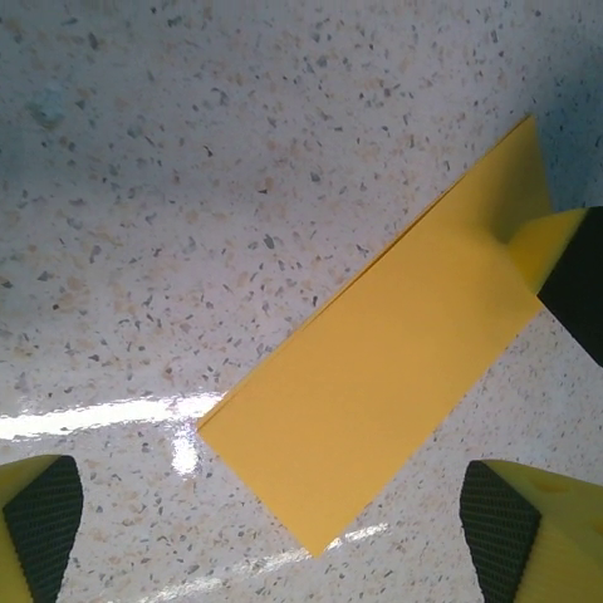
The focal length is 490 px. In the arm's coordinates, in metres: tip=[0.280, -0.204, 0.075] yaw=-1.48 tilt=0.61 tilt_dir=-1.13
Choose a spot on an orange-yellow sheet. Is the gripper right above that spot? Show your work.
Orange-yellow sheet: at (318, 427)
Going straight down, the gripper lands at: (151, 365)
Error right in the picture ≈ 0.064 m
Error up in the picture ≈ -0.041 m
Picture right, in the arm's axes = (cos(yaw), sin(yaw)) = (cos(-1.48), sin(-1.48)) = (0.091, -0.996)
Picture up, in the arm's axes = (-sin(yaw), cos(yaw)) = (0.996, 0.091)
Move = error right * picture right + error up * picture up = 0.064 * (0.091, -0.996) + (-0.041) * (0.996, 0.091) = (-0.035, -0.067) m
Target = tip + move = (0.280, -0.204) + (-0.035, -0.067) = (0.245, -0.271) m
Distance to move = sqrt((-0.035)^2 + (-0.067)^2) = 0.076 m
Lined up (within 0.02 m)? 0.076 >= 0.02, so no
